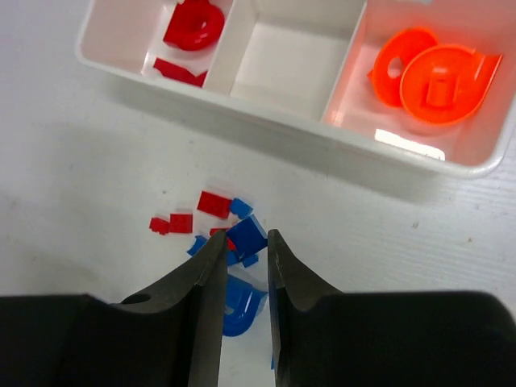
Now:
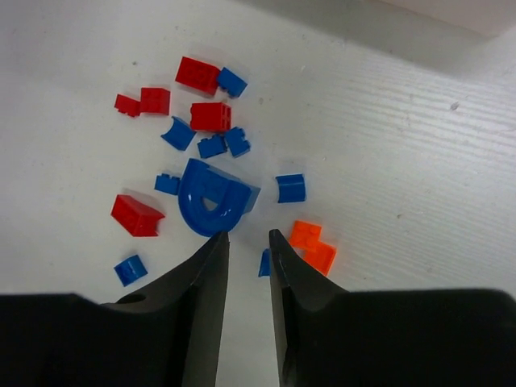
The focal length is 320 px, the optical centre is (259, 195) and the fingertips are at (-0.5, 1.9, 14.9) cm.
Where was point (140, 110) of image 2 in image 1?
[169, 230]
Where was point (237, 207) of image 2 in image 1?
[251, 309]
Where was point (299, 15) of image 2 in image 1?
[289, 157]
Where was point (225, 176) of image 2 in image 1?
[239, 285]
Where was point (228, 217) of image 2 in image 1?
[244, 319]
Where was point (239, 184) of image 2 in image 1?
[251, 292]
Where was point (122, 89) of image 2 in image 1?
[154, 213]
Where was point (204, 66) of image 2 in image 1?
[219, 198]
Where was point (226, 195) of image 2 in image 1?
[241, 300]
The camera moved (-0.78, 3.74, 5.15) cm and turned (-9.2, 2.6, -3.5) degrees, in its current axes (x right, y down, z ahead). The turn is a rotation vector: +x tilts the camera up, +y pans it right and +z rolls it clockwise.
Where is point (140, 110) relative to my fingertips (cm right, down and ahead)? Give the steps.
Same point in image 1: (169, 230)
Lens distortion: small
Corrected for the turn = (169, 230) rotated by (9.2, -2.6, 3.5) degrees = (153, 173)
Parallax in y = 173 - 110 = 63 px
Pixels from centre = 173 - 195 = -22 px
Depth = (focal length * move down - pixels from centre * move ahead) / parallax = (320 * 3.74 - (-22) * 5.15) / 63 = (1196.8 - (-113.3)) / 63 = 1310.1 / 63 = 20.8 cm
Right of the camera = (x - centre x) * depth / focal length = (140 - 259) * 20.8 / 320 = -7.7 cm
Down from the camera = (y - centre y) * depth / focal length = (110 - 195) * 20.8 / 320 = -5.5 cm
From the fingertips = (right, down, depth) - fingertips = (-7.7, -5.5, 20.8) - (-0.5, 1.9, 14.9) = (-7.2, -7.4, 5.9) cm
Between the fingers? no
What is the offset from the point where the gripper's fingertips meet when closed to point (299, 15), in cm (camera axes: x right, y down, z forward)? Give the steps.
Same point in image 1: (289, 157)
Lens distortion: small
Corrected for the turn = (289, 157) rotated by (9.2, -2.6, 3.5) degrees = (279, 105)
Parallax in y = 105 - 15 = 90 px
Pixels from centre = 105 - 195 = -90 px
Depth = (focal length * move down - pixels from centre * move ahead) / parallax = (320 * 3.74 - (-90) * 5.15) / 90 = (1196.8 - (-463.5)) / 90 = 1660.3 / 90 = 18.4 cm
Right of the camera: about 2.3 cm
Down from the camera: about -10.5 cm
From the fingertips = (right, down, depth) - fingertips = (2.3, -10.5, 18.4) - (-0.5, 1.9, 14.9) = (2.8, -12.4, 3.5) cm
Between the fingers? no
